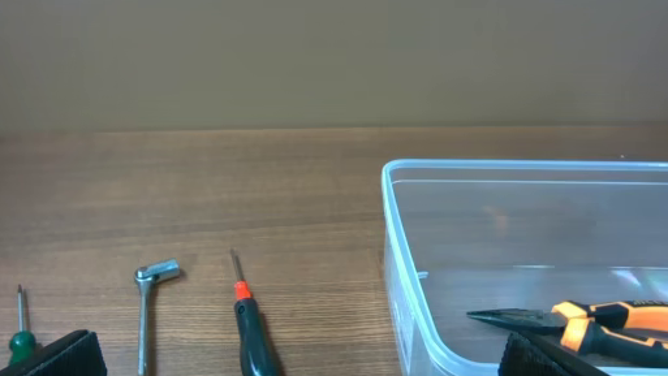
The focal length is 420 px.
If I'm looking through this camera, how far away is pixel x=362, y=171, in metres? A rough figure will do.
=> around 0.52 m
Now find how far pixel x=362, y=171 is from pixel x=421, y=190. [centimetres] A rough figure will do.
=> around 19 cm
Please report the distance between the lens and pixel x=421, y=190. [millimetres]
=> around 328 mm
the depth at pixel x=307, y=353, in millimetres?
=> around 289 mm
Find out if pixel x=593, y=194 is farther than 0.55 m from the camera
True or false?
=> false
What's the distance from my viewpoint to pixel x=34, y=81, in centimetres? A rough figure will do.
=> around 55 cm
